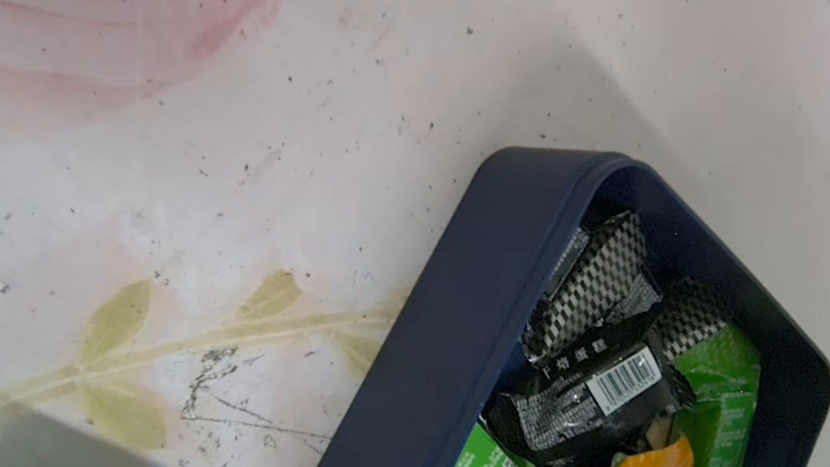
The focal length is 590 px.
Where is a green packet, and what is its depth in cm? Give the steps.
Position in the image: (717, 366)
Edges: (675, 418), (752, 418)
Span in the image = 752 − 675 = 77 px
Real span ≈ 3.7 cm
Distance = focal length × real span / span in the image = 590 × 3.7 / 77 = 28.4 cm
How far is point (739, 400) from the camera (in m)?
0.271
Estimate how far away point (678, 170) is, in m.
0.285
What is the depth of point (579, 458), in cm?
25.6
